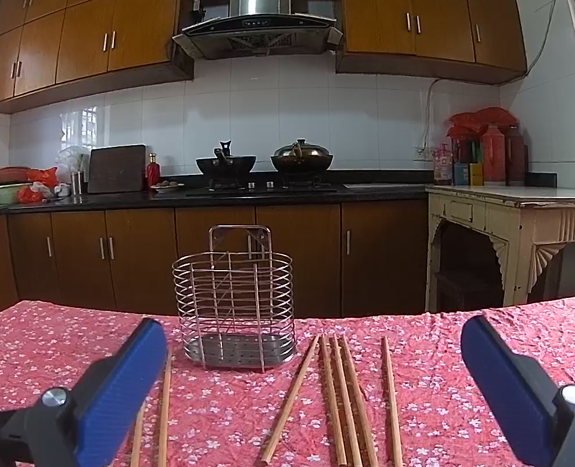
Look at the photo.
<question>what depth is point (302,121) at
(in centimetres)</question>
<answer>About 200.3 centimetres</answer>
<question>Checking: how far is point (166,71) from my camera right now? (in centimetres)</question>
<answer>About 177.5 centimetres</answer>
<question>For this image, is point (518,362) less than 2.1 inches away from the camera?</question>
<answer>No</answer>
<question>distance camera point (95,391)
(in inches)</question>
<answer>About 3.0 inches</answer>
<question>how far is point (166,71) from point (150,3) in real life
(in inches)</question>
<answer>About 16.5 inches</answer>
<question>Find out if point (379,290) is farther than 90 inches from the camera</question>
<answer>No</answer>
